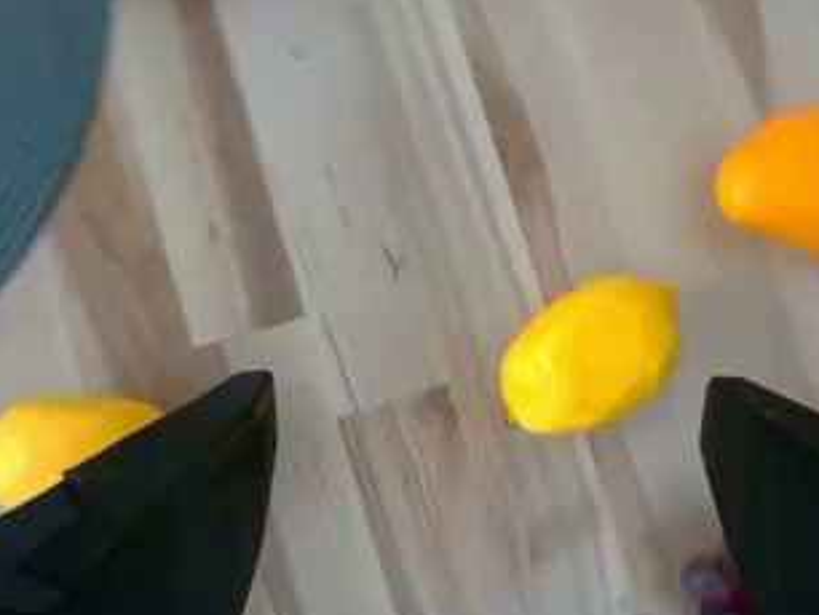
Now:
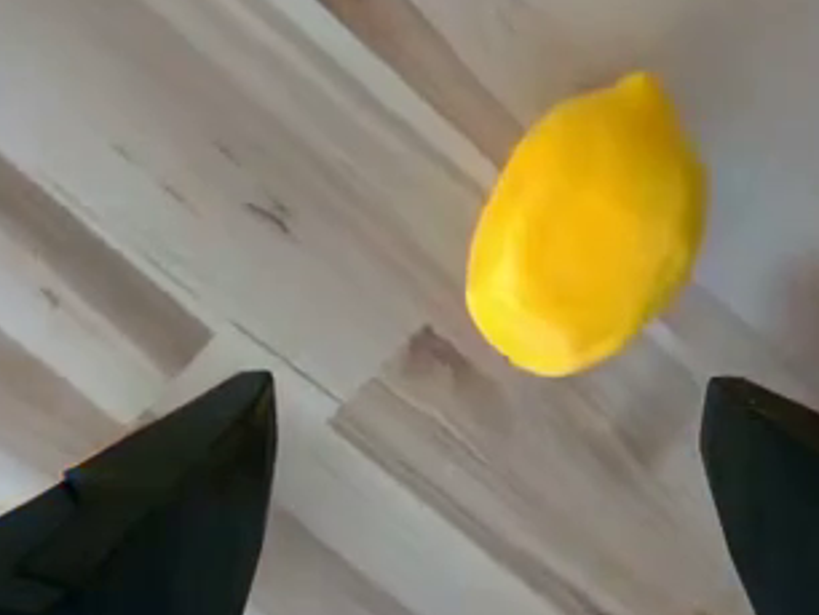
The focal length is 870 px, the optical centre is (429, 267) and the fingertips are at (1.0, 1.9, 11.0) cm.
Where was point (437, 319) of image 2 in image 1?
[455, 385]
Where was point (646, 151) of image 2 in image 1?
[662, 313]
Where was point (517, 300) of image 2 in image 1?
[552, 359]
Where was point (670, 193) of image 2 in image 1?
[666, 339]
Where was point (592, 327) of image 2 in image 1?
[587, 398]
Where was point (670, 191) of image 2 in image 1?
[667, 338]
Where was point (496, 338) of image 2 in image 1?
[521, 383]
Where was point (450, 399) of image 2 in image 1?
[432, 446]
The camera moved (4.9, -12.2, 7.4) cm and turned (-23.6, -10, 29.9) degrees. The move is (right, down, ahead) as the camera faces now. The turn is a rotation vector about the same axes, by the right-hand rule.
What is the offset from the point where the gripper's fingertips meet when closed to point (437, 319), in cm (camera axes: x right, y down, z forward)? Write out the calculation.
Match in image 1: (455, 385)
Lens distortion: small
With the camera's turn undone = (455, 385) rotated by (23.6, 10, -29.9) degrees = (571, -38)
Disparity in y = -38 - 319 = -357 px
Pixels from centre = -38 - 267 = -305 px
Depth = (focal length · move down - pixels from centre · move ahead) / disparity = (870 · (-12.2) - (-305) · 7.4) / (-357) = (-10614 - (-2257)) / (-357) = -8357 / (-357) = 23.4 cm
Right of the camera = (x - centre x) · depth / focal length = (437 - 429) · 23.4 / 870 = 0.2 cm
Down from the camera = (y - centre y) · depth / focal length = (319 - 267) · 23.4 / 870 = 1.4 cm
From the fingertips = (right, down, depth) - fingertips = (0.2, 1.4, 23.4) - (1.0, 1.9, 11.0) = (-0.8, -0.5, 12.4) cm
Between the fingers? no
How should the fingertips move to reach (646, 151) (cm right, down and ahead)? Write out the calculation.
Match in image 1: (662, 313)
Lens distortion: small
With the camera's turn undone = (662, 313) rotated by (23.6, 10, -29.9) degrees = (750, -246)
Disparity in y = -246 - 151 = -397 px
Pixels from centre = -246 - 267 = -513 px
Depth = (focal length · move down - pixels from centre · move ahead) / disparity = (870 · (-12.2) - (-513) · 7.4) / (-397) = (-10614 - (-3796.2)) / (-397) = -6817.8 / (-397) = 17.2 cm
Right of the camera = (x - centre x) · depth / focal length = (646 - 429) · 17.2 / 870 = 4.3 cm
Down from the camera = (y - centre y) · depth / focal length = (151 - 267) · 17.2 / 870 = -2.3 cm
From the fingertips = (right, down, depth) - fingertips = (4.3, -2.3, 17.2) - (1.0, 1.9, 11.0) = (3.3, -4.2, 6.2) cm
Between the fingers? no
